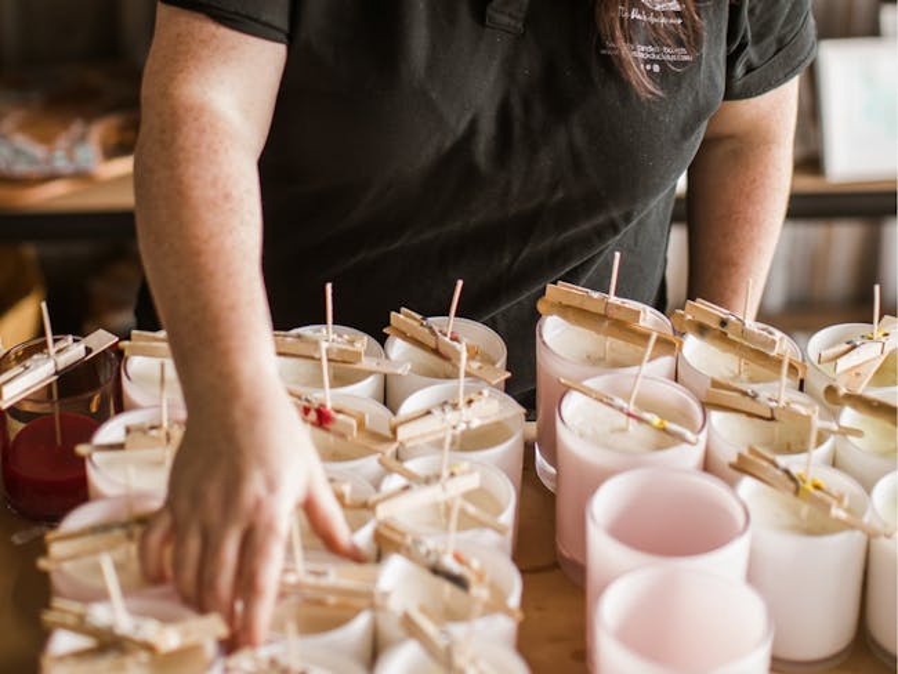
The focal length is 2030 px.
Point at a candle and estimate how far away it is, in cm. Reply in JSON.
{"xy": [614, 449], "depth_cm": 119.0}
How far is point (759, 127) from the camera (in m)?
1.575
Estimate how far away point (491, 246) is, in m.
1.467
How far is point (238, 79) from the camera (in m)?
1.279
